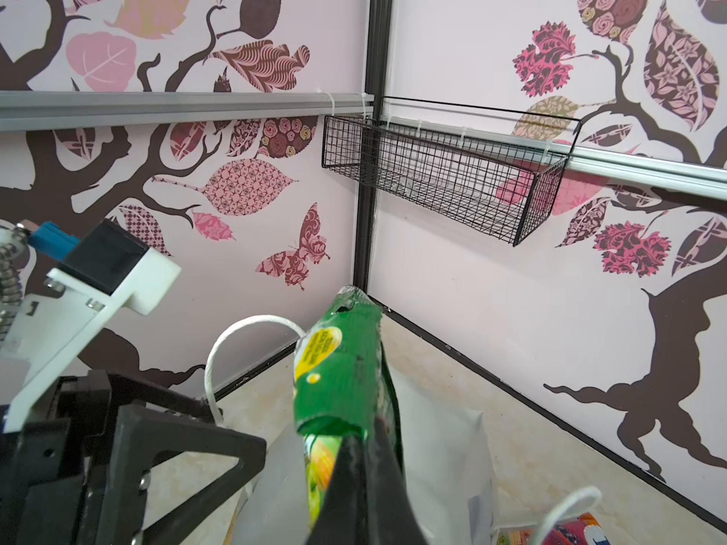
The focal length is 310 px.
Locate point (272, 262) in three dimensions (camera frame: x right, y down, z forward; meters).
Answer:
(-0.181, -0.020, 0.607)

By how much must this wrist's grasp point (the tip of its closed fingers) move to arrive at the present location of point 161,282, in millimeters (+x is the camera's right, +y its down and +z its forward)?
(-111, -41, 74)

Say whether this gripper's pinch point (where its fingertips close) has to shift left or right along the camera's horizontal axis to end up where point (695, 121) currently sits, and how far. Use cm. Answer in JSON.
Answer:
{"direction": "right", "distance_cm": 40.2}

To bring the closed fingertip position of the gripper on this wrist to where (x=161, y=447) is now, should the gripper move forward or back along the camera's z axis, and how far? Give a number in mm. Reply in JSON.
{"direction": "forward", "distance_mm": 42}

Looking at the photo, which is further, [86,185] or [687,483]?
[687,483]

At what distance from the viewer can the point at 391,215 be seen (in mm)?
716

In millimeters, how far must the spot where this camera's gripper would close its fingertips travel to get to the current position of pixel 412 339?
623

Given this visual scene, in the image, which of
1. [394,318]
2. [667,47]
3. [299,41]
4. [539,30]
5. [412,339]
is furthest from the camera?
[394,318]

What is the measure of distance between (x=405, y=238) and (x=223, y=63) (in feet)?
1.51

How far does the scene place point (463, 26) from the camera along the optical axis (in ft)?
1.58

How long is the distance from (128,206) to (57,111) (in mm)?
122

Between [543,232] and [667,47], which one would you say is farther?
[543,232]

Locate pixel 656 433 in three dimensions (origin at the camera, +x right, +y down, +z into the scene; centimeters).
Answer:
(46.8, 24.0, 49.9)

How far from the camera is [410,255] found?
2.340 feet

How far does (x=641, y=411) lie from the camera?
1.659 feet

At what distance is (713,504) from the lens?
18.54 inches

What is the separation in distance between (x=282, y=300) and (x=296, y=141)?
310 millimetres

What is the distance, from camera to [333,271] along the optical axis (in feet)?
2.48

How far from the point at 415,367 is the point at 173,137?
557mm

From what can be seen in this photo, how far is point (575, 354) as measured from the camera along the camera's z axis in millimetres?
546

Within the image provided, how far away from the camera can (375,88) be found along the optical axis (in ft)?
1.94

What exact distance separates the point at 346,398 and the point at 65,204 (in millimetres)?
447

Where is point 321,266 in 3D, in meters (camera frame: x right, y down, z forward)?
(-0.099, -0.015, 0.716)

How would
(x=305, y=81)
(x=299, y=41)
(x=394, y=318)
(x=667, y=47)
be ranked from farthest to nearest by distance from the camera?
(x=394, y=318) > (x=305, y=81) > (x=299, y=41) > (x=667, y=47)

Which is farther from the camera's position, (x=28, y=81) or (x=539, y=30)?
(x=539, y=30)

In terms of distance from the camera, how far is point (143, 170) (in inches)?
15.51

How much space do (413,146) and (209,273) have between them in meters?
0.44
